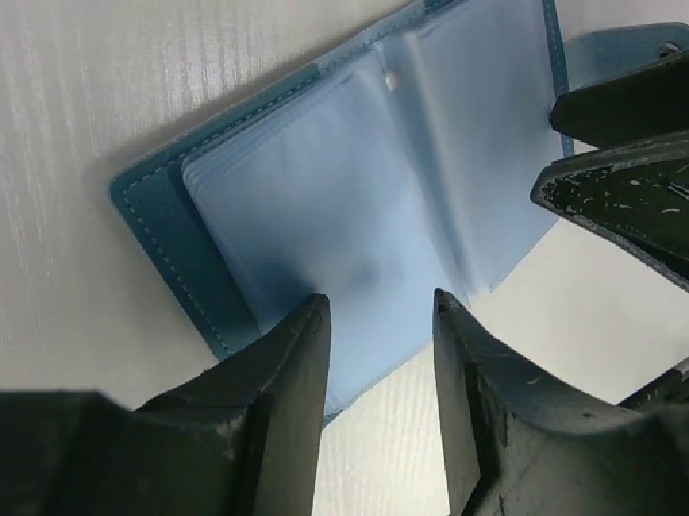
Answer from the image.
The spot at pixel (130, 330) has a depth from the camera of 13.0cm.
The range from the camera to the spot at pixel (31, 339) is 11.8cm.
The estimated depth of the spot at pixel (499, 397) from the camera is 7.5cm.
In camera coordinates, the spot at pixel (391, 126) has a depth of 14.3cm.
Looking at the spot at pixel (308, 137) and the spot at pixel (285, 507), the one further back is the spot at pixel (308, 137).
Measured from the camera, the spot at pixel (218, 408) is 7.2cm away.
